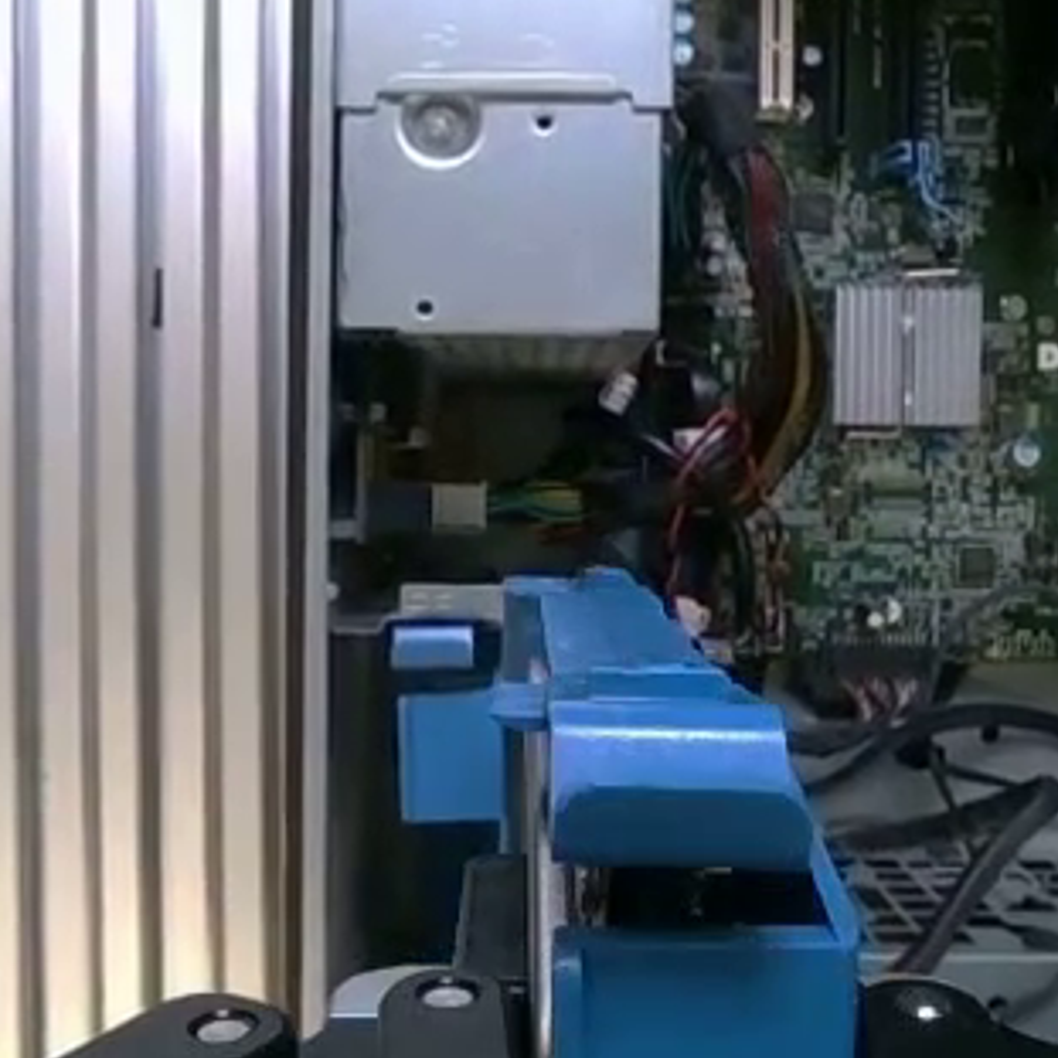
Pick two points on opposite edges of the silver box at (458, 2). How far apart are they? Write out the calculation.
Actual span ≈ 6.4 cm
Edge pixels: (339, 0), (669, 7)
Span in pixels = √((669 - 339)² + (7 - 0)²) = 330 px
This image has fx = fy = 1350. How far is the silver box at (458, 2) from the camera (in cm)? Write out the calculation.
Distance = focal length · actual span / span in pixels = 1350 · 6.4 / 330 = 26.2 cm
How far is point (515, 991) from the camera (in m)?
0.120
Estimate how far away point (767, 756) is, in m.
0.103
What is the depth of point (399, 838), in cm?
29.1
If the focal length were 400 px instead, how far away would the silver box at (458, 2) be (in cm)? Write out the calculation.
Distance = focal length · actual span / span in pixels = 400 · 6.4 / 330 = 7.8 cm
